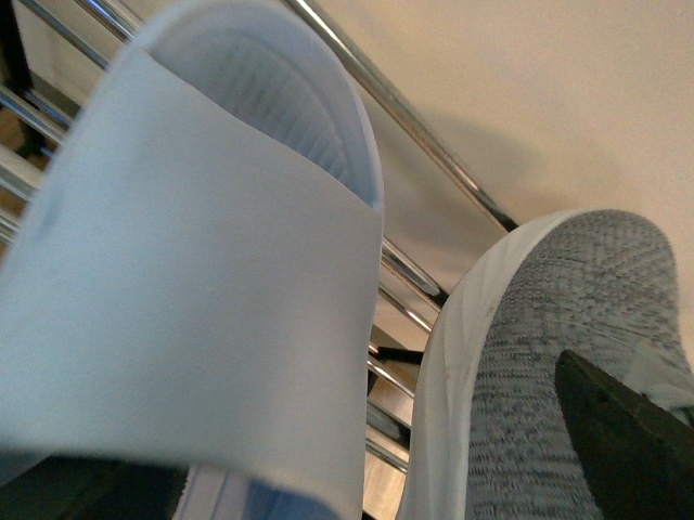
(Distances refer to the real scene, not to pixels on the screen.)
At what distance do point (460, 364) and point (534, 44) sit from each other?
5.47 inches

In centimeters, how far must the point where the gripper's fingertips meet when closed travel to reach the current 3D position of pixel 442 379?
7.1

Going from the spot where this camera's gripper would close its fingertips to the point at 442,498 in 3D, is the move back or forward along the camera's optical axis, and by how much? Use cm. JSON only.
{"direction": "forward", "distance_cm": 3.9}

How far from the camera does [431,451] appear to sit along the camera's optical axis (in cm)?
15.1

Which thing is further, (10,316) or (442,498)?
(442,498)

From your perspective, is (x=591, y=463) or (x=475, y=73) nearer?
(x=591, y=463)

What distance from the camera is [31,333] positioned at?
72mm

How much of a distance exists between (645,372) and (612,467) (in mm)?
74

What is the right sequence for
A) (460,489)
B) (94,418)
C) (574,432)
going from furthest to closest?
1. (460,489)
2. (574,432)
3. (94,418)

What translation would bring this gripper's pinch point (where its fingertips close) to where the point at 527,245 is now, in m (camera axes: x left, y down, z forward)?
(-0.068, -0.031, 0.080)

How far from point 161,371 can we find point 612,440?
8.4 cm

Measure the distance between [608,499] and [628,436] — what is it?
0.015 metres

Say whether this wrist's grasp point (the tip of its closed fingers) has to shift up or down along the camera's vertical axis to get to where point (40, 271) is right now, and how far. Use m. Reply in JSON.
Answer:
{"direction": "up", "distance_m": 0.021}

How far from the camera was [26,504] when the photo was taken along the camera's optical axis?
0.056 metres

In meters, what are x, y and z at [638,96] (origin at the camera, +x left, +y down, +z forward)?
(-0.124, -0.072, 0.182)

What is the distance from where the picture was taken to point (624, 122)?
19.4 centimetres

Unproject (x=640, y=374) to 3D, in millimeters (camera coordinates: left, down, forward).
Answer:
(-94, 35, 137)

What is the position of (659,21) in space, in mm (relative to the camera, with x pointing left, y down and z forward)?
(-113, -89, 156)

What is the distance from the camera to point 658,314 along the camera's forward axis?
0.503ft

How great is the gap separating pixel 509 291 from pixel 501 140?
10.5cm

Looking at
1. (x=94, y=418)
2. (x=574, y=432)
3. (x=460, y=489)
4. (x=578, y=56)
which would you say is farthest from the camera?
(x=578, y=56)

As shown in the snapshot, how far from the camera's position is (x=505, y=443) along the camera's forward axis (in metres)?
0.135

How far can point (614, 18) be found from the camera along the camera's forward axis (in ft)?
0.530

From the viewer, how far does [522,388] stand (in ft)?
0.469

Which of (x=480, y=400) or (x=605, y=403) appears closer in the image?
(x=605, y=403)

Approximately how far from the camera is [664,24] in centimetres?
15.6

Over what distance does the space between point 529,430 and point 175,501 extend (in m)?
0.105
